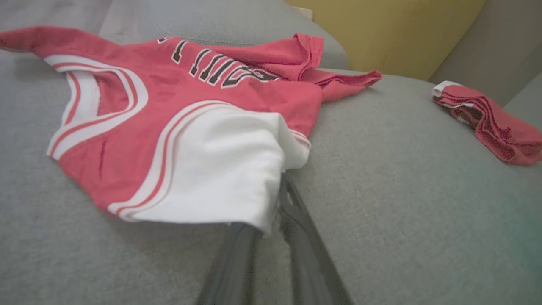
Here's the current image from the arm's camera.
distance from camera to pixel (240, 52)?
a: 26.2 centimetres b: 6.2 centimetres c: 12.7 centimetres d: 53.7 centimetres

a

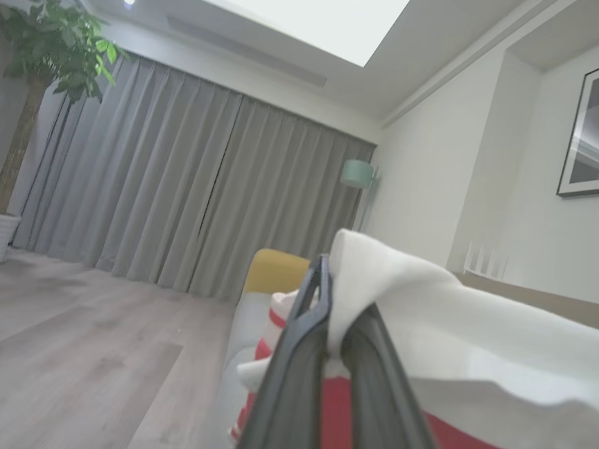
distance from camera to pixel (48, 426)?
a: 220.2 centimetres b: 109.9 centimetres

b

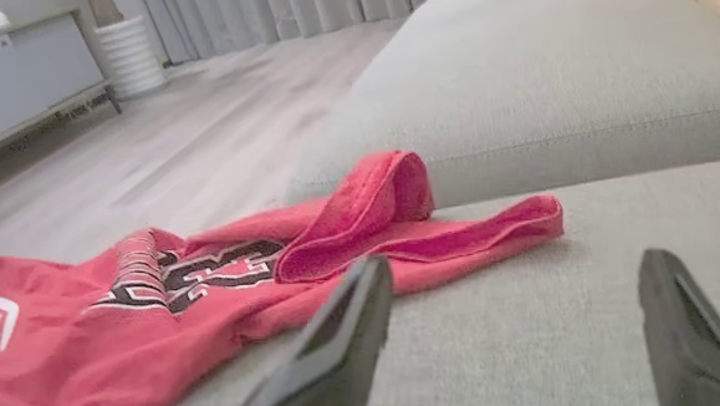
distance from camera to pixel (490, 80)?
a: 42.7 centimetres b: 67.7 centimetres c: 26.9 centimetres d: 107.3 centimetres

b

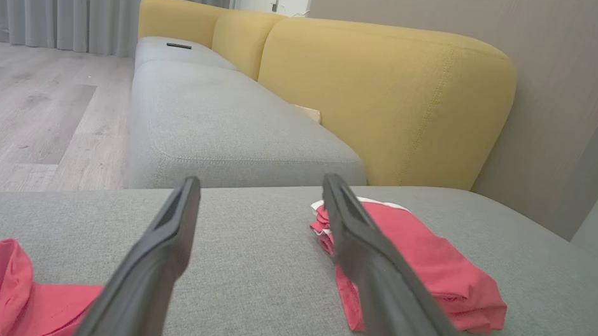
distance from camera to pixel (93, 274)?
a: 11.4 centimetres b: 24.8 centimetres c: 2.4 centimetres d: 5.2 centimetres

b

